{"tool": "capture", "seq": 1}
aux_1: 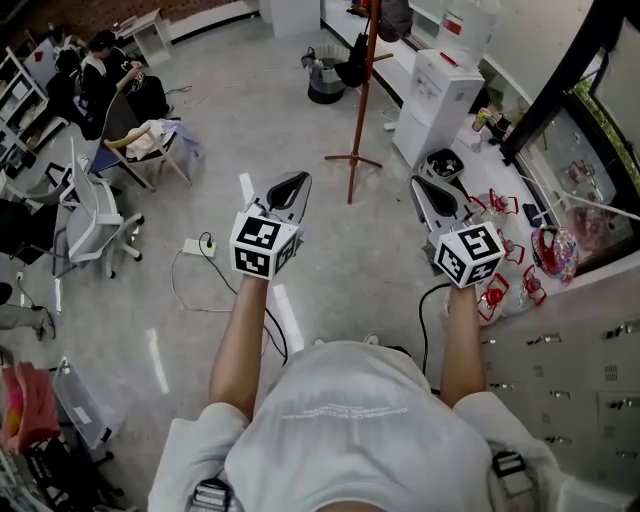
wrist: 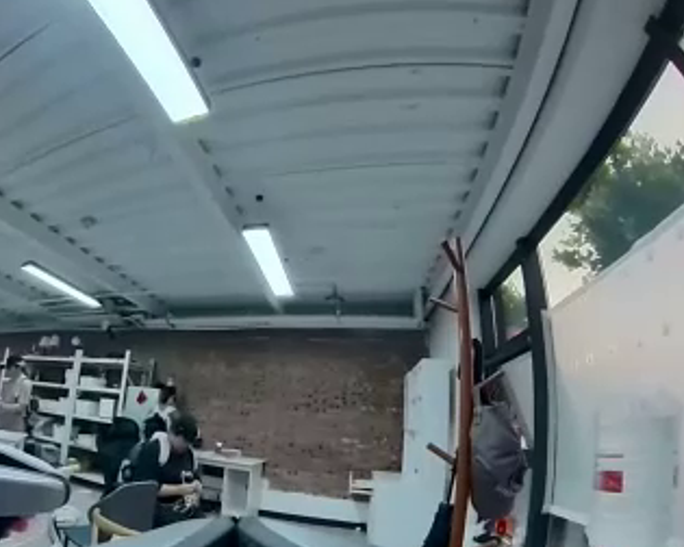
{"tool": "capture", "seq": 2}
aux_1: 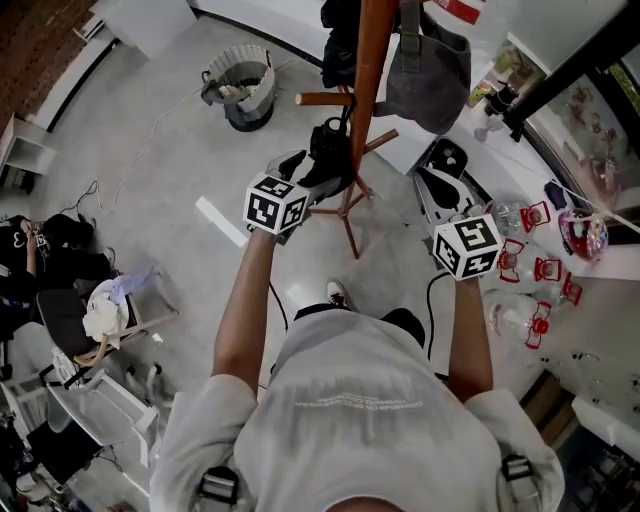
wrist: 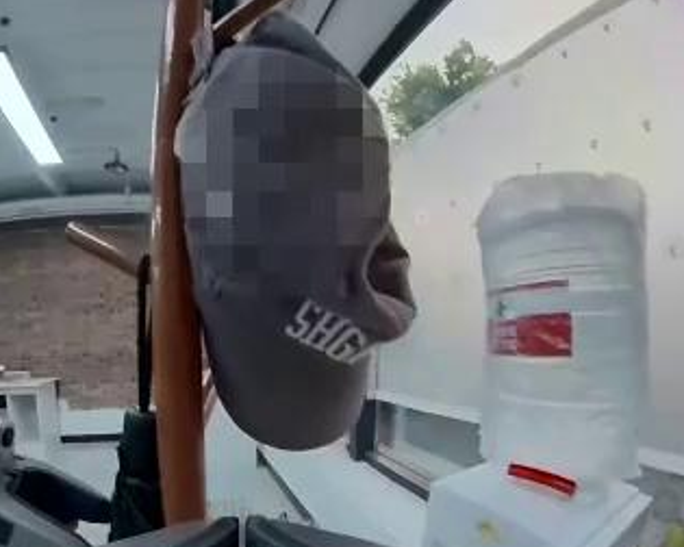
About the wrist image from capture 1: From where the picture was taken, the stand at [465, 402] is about 77 centimetres away.
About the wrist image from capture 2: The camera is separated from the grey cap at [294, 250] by 12 centimetres.
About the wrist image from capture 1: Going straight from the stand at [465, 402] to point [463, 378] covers 6 centimetres.
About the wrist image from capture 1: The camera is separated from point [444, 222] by 301 centimetres.
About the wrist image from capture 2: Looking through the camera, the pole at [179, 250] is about 18 centimetres away.
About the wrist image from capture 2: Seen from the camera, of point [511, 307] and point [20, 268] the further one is point [20, 268].
